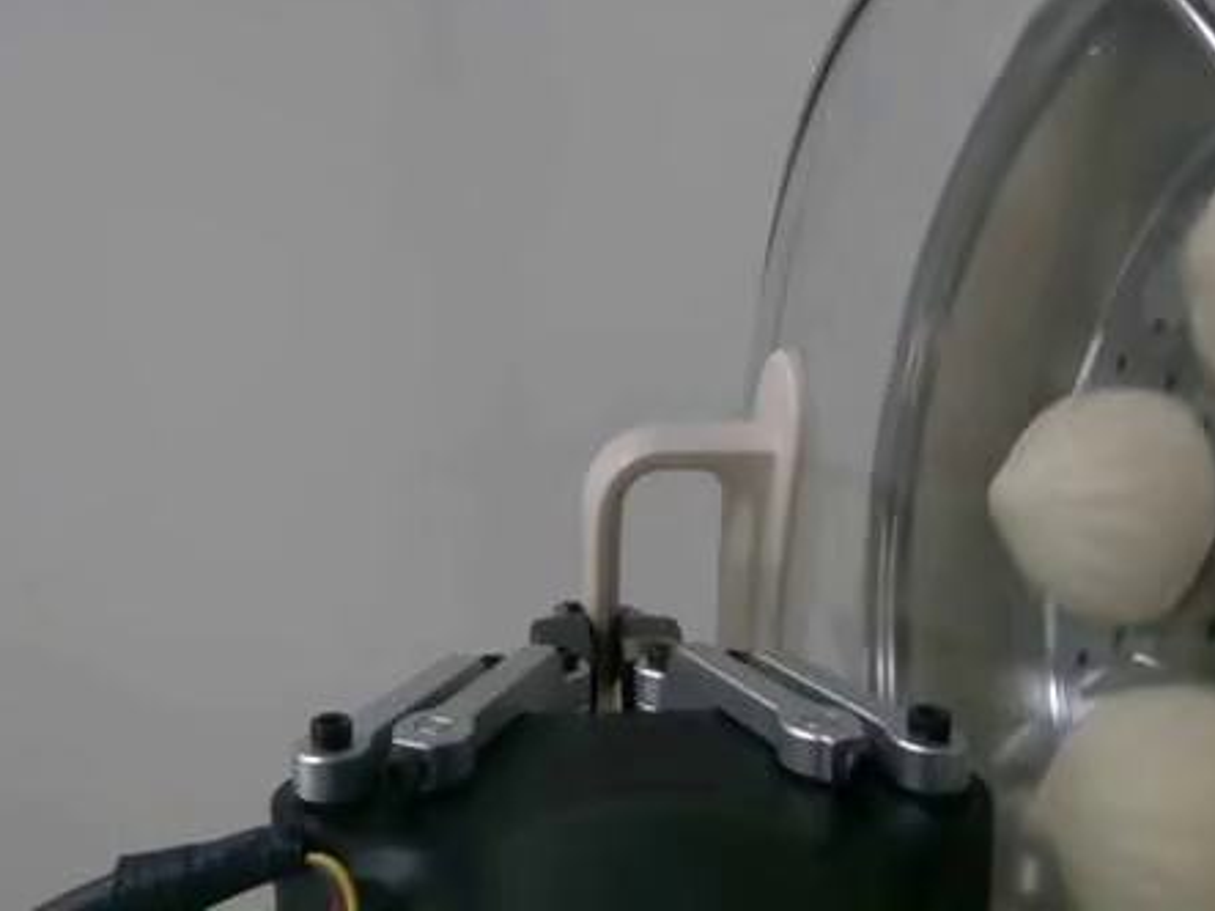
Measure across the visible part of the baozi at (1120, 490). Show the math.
Actual span ~ 7.2 cm
Endpoints: (1043, 594), (1183, 408)
Span in the image = sqrt((1183 - 1043)**2 + (594 - 408)**2) = 233 px
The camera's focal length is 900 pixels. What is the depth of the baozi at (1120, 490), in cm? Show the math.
Depth = focal length * actual span / span in the image = 900 * 7.2 / 233 = 27.8 cm
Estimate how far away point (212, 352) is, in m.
0.59
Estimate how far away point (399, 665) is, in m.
0.61
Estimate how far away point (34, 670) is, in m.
0.63
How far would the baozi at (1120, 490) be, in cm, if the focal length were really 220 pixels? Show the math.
Depth = focal length * actual span / span in the image = 220 * 7.2 / 233 = 6.8 cm
